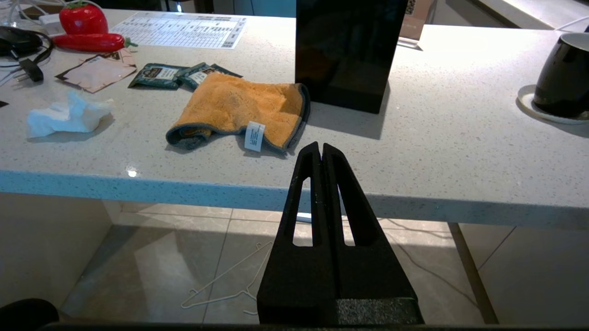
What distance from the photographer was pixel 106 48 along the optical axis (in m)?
0.57

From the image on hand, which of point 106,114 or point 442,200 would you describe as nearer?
point 442,200

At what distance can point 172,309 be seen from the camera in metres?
1.04

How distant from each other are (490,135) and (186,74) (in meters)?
0.49

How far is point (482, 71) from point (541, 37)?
0.27 m

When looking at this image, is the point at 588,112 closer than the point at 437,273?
Yes

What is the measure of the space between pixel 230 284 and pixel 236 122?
0.89 m

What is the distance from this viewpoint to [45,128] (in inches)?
15.02

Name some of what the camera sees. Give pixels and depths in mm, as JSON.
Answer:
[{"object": "cup", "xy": [564, 76], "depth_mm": 412}]

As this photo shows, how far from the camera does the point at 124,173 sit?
0.35 m

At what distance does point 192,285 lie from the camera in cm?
110.1

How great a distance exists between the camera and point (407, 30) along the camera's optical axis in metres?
0.65

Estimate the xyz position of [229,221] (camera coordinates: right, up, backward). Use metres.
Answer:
(-0.295, -0.232, -1.311)

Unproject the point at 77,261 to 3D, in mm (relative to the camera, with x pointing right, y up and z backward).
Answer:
(-802, -341, -1068)

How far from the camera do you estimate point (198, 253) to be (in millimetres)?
1192

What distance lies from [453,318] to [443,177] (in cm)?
93.2

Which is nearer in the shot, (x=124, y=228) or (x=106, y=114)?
(x=106, y=114)

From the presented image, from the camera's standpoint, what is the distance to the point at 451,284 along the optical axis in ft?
3.70
